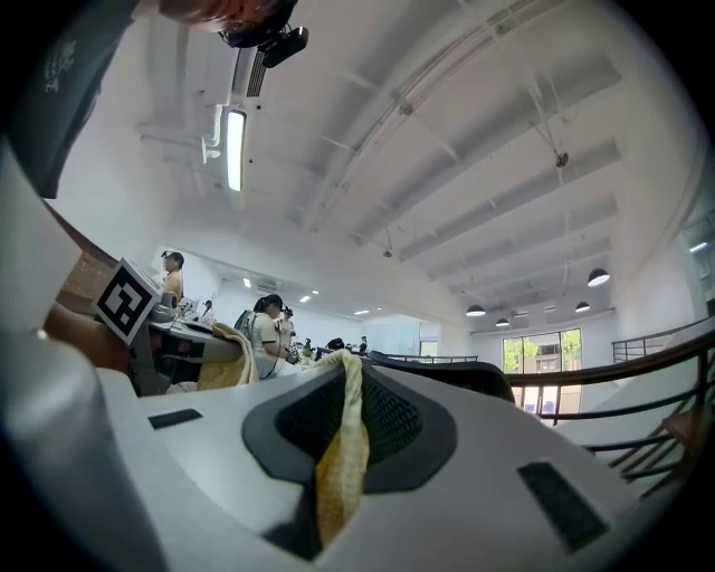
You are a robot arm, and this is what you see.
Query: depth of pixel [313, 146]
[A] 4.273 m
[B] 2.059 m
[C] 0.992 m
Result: [B]
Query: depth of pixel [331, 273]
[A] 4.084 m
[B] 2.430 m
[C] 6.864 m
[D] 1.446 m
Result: [A]
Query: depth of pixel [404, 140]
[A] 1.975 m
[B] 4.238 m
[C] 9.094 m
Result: [A]
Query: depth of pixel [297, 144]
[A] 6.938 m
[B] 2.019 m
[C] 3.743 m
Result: [B]
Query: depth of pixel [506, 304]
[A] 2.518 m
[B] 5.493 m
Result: [B]
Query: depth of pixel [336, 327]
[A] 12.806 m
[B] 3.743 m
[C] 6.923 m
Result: [C]
